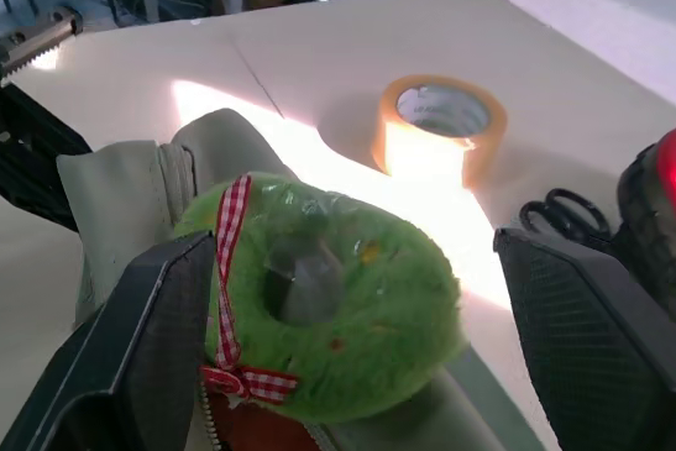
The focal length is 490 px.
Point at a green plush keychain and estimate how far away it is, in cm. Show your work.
Position in the image: (333, 321)
Opposite edges: (302, 183), (348, 419)
Size in the image = √((348 - 302)² + (419 - 183)²) = 240 px
Physical size ≈ 6.5 cm
Depth = focal length × physical size / size in the image = 490 × 6.5 / 240 = 13.3 cm
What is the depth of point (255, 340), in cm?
12.4
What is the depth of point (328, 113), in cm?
48.5
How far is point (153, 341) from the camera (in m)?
0.07
